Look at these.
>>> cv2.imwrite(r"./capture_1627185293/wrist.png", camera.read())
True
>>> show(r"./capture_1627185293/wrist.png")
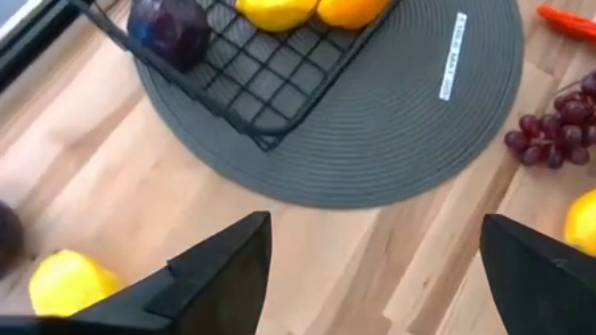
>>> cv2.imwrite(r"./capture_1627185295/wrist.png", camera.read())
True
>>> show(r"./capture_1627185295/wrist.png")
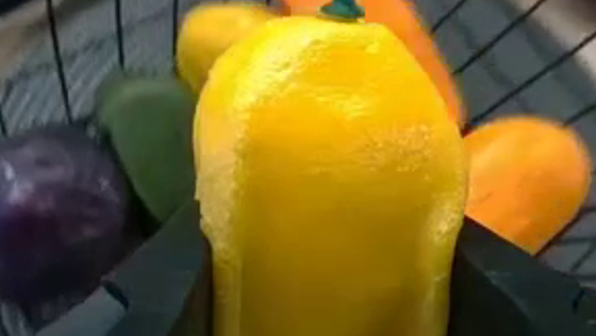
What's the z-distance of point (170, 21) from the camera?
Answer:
Around 32.6cm.
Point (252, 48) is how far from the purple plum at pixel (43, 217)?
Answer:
My estimate is 15.8cm.
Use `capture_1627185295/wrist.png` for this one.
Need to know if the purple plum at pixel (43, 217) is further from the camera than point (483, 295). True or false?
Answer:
True.
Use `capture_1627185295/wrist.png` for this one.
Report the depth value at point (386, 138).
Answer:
The depth is 8.5cm.
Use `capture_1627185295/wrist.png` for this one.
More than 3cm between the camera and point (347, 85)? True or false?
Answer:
True.
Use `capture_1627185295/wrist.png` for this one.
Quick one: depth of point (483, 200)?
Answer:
That's 27.6cm.
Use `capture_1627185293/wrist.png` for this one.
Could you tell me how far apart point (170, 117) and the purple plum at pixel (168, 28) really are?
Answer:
approx 7.6cm
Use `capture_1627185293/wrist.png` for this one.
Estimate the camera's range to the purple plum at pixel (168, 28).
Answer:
Estimated at 34.1cm.
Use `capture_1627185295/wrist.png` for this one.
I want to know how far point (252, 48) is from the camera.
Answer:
9.2cm, roughly.
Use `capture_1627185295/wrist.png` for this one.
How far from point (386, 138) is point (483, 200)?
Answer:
About 20.2cm apart.
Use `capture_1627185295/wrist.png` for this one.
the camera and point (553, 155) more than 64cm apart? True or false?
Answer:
False.
